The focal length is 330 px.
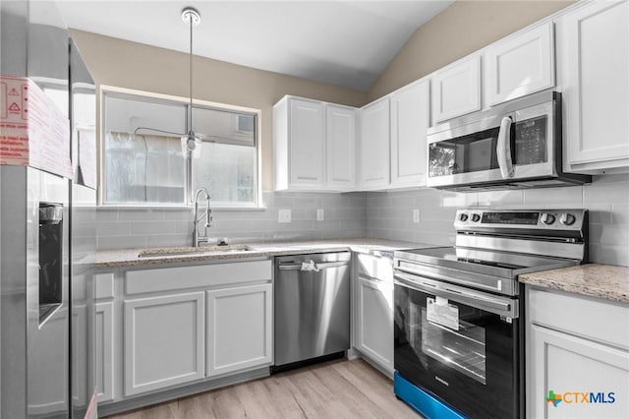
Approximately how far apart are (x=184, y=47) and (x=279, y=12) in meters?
0.84

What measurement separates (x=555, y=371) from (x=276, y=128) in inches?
101

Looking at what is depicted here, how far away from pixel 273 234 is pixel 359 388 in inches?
57.5

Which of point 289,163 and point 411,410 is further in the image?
point 289,163

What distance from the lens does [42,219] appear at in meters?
0.70

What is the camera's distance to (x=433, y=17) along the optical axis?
2.75 metres

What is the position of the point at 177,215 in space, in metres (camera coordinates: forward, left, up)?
(2.71, 1.13, -0.05)

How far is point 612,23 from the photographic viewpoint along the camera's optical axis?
1.46 meters

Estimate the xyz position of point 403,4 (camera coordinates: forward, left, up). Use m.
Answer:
(2.61, -0.70, 1.62)

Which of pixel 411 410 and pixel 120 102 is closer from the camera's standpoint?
pixel 411 410

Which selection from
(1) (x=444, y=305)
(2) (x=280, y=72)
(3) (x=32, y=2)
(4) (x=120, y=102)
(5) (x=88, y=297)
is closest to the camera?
(3) (x=32, y=2)

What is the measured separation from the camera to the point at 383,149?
2.78 meters

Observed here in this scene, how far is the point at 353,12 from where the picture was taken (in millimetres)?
2629

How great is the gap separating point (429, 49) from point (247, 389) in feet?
9.83

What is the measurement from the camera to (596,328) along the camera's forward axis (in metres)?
1.23

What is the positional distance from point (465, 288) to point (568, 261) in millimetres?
587

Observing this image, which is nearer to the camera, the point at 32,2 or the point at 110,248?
the point at 32,2

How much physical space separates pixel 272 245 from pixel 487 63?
198 cm

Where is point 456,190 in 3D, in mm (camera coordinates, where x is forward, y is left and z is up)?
(2293, -987, 133)

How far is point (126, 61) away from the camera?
8.36ft

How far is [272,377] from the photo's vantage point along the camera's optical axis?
2.38 m

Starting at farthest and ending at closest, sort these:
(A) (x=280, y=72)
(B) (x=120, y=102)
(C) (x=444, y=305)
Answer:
(A) (x=280, y=72), (B) (x=120, y=102), (C) (x=444, y=305)

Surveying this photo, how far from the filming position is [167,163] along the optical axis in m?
2.79
